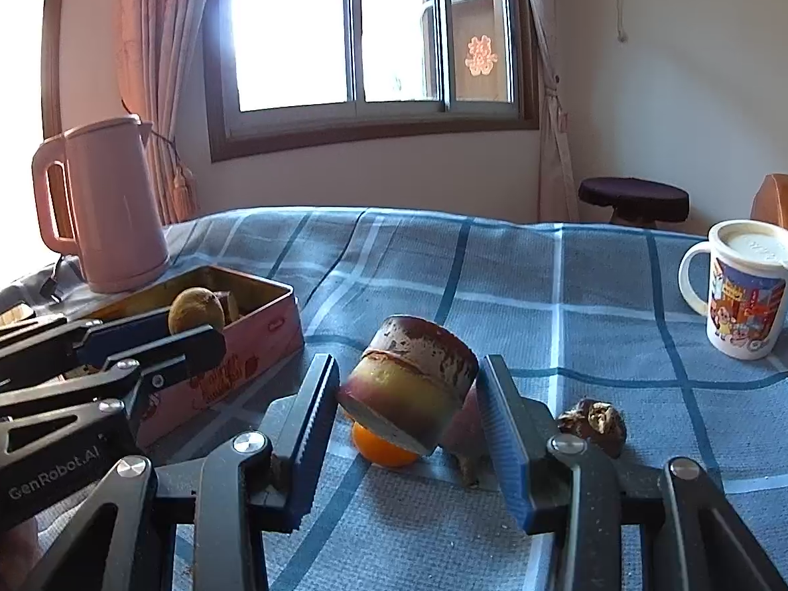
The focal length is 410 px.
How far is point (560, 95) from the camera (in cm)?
228.0
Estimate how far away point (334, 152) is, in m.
1.467
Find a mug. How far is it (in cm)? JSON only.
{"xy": [751, 328], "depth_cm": 23.6}
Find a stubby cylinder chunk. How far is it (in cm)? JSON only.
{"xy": [412, 378], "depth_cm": 10.3}
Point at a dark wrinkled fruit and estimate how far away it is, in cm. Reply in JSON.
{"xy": [593, 420], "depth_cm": 19.4}
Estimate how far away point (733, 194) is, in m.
1.705
